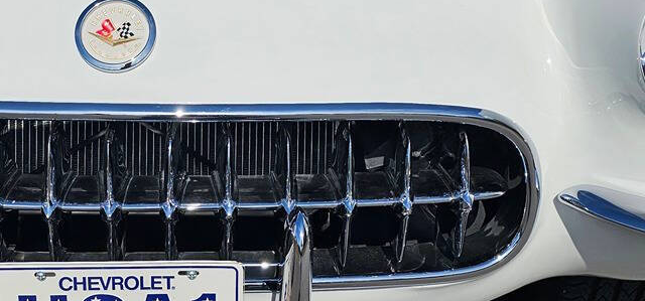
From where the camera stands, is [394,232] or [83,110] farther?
[394,232]

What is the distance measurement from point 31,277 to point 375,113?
2.06 feet

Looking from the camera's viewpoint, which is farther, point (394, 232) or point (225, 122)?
point (394, 232)

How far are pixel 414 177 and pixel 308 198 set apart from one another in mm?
203

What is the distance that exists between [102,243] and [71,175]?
150 mm

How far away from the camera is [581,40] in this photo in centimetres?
151

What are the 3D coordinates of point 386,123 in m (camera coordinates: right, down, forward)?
(0.11, -0.05, 1.58)

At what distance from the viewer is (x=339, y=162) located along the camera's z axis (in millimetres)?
1531

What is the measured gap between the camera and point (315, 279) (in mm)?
1498

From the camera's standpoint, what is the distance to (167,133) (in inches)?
55.7

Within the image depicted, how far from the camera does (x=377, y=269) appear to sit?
5.06 ft

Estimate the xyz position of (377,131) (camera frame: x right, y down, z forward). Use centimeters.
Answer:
(10, -4, 160)

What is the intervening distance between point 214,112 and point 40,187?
35cm

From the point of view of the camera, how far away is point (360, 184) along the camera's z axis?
152 cm

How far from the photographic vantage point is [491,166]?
162 centimetres

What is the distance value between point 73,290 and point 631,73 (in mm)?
987

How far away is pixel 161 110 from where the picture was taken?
134 centimetres

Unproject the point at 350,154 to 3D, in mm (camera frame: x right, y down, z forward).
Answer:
(44, 6, 1453)

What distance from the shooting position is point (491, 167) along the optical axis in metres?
1.62

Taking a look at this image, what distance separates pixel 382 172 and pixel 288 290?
0.28m
